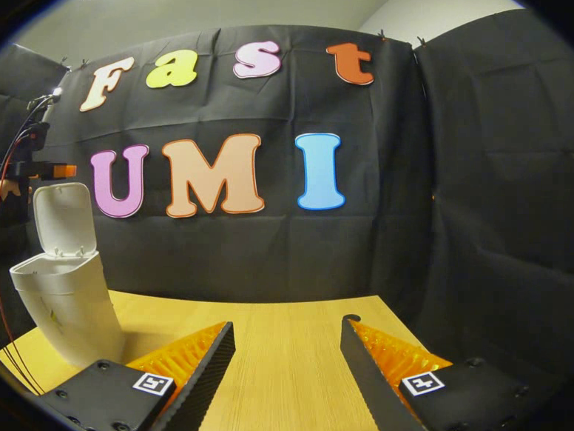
Input: Which is more close to camera, the wooden table at pixel x=277, y=399 or pixel x=203, y=173?
Output: The wooden table at pixel x=277, y=399 is nearer the lens.
Input: I want to know how far pixel x=336, y=249 is from the camera. A rough figure will do.
Output: Around 78cm.
Input: What distance is pixel x=356, y=139 from the camera at? A rough figure will do.
Output: Roughly 79cm.
Input: What's the as-the-crow-flies distance from pixel x=154, y=296 to the wooden table at pixel x=277, y=399? A rough figure will do.
Output: Just about 69cm.
Input: quick q: pixel x=270, y=126 under 100cm from the cam? Write 1 for yes and 0 for no.
Output: 1
Input: Camera-to-pixel x=281, y=198 range? A rough figure will do.
Output: About 78cm.
